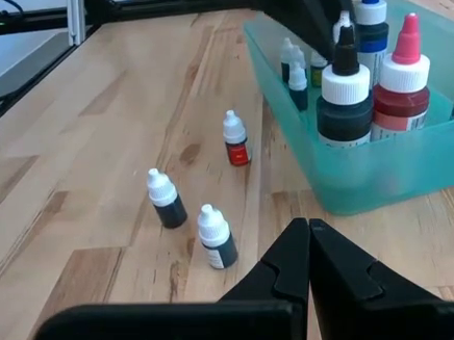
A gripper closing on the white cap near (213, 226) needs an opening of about 0.7 inches.
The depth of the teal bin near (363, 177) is 8.1 inches.
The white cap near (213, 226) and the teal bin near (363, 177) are 3.7 inches apart.
